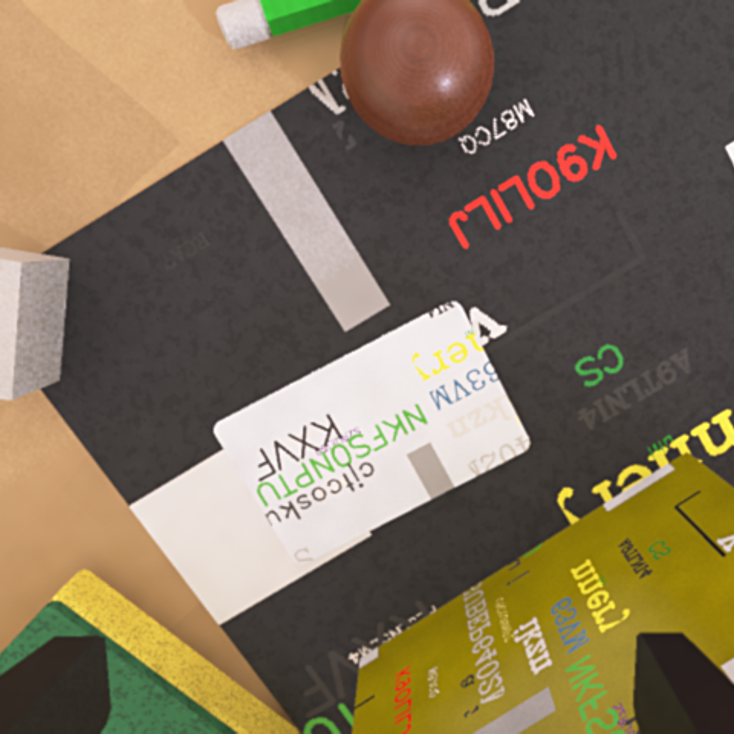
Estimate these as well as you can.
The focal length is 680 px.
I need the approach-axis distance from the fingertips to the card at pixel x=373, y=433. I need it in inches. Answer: The card at pixel x=373, y=433 lies ahead of the gripper tips, along the gripper axis, by 4.4in.
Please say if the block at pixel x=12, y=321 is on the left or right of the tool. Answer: The block at pixel x=12, y=321 is positioned to the gripper's left.
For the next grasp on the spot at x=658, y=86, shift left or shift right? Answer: Relative to the end effector, the spot at x=658, y=86 falls on the right.
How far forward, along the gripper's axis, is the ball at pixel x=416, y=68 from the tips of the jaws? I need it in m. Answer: The axial distance from the jaws to the ball at pixel x=416, y=68 is 0.073m.
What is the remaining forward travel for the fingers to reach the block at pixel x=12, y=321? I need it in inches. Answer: Moving straight along its axis, the tool tip reaches the level of the block at pixel x=12, y=321 after 3.2in.
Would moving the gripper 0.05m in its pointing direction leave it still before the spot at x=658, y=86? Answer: Yes
